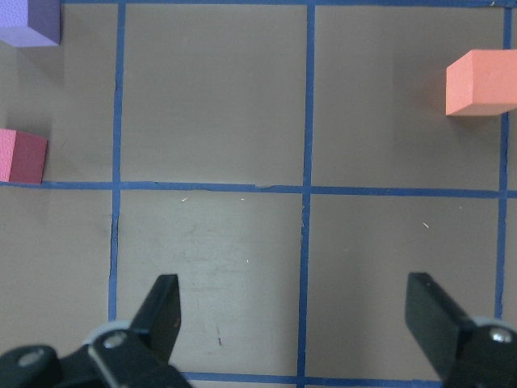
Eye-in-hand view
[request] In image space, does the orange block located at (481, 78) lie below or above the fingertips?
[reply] The orange block located at (481, 78) appears above the fingertips in the picture.
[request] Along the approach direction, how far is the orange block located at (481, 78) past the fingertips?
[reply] About 10.8 in along the axis.
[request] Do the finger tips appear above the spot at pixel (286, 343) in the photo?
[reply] Yes.
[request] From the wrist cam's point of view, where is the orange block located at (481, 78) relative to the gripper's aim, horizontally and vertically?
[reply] Just 8.4 in right and 4.2 in up.
